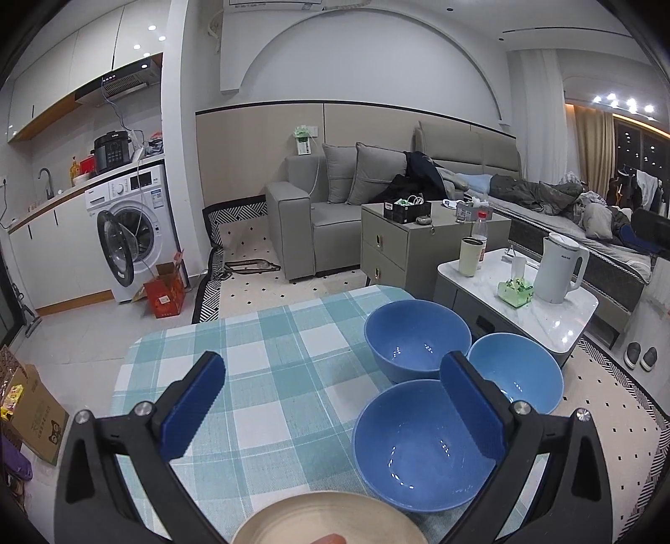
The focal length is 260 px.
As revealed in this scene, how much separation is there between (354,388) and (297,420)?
0.11 meters

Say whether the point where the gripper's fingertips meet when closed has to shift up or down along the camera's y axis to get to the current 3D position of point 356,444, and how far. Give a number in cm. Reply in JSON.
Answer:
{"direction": "down", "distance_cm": 13.4}

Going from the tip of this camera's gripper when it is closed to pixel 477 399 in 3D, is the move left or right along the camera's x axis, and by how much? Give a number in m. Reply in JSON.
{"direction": "right", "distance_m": 0.052}

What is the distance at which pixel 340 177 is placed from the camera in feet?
5.87

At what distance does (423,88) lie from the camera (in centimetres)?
192.9

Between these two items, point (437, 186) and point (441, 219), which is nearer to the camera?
point (441, 219)

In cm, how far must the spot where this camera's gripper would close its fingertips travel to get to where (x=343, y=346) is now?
34.9

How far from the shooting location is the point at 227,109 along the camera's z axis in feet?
5.09

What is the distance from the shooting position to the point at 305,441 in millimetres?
299

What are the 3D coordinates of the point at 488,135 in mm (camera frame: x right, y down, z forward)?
(1876, -1711, 2314)

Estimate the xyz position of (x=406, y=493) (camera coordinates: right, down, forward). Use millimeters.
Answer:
(85, 247, 208)

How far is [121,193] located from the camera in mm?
1083

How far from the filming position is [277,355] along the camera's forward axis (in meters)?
0.45

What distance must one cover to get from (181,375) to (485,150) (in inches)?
130.62

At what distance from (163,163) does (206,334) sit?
51.09 inches

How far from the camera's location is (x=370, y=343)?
0.36 metres

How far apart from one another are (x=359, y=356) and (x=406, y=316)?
110mm

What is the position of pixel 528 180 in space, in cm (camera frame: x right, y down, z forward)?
(271.9, -135.8, 261.1)

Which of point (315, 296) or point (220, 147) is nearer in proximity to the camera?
point (315, 296)

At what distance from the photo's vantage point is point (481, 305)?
72.9 centimetres

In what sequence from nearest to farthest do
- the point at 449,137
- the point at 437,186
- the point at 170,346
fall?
the point at 170,346 < the point at 437,186 < the point at 449,137

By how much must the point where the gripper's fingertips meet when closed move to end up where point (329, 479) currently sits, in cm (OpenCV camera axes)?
(-0.3, 21.6, 11.6)

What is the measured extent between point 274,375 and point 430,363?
0.870 feet

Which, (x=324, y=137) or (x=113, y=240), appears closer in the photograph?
(x=113, y=240)

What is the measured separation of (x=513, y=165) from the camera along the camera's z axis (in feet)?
8.44

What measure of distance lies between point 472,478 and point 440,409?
0.348 feet

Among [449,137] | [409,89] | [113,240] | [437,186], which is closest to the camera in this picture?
[113,240]
